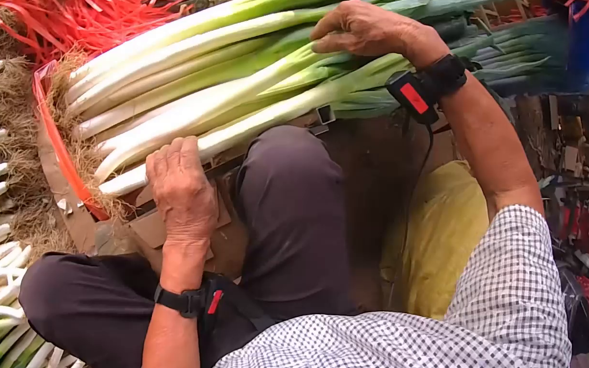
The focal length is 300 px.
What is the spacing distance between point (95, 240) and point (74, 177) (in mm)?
383

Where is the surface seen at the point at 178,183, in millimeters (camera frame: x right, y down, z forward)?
(-141, -3, 340)

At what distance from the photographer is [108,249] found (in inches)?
24.15

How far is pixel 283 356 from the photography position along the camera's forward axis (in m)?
0.291

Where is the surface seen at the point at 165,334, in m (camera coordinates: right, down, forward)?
(-0.163, 0.189, 0.313)

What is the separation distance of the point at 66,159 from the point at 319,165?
349 mm

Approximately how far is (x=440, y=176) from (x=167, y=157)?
96.9cm

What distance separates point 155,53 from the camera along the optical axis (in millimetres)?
390

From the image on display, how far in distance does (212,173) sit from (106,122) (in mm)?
383

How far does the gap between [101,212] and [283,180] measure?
0.252 metres

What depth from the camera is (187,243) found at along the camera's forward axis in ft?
1.132

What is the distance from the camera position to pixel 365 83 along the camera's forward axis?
16.53 inches

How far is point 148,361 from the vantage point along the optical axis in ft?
1.001

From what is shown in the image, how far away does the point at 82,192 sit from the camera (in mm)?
319

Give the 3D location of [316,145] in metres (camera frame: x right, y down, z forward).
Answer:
(0.026, -0.046, 0.355)

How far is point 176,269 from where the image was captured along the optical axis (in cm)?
33.9

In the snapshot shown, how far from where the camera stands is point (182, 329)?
0.320 metres
